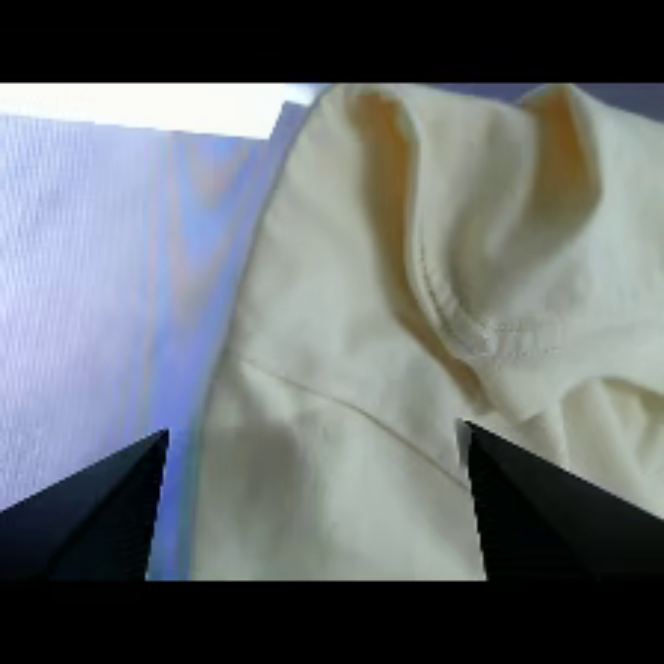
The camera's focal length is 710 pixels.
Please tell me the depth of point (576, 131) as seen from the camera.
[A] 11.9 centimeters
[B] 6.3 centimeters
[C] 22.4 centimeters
[C] 22.4 centimeters
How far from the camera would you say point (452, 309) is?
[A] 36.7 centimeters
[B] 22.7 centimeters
[B] 22.7 centimeters
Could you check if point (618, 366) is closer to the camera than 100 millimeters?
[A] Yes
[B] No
[B] No
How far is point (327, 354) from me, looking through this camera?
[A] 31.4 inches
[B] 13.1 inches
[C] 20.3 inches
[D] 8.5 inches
[D] 8.5 inches
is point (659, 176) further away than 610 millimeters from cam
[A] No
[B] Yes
[A] No
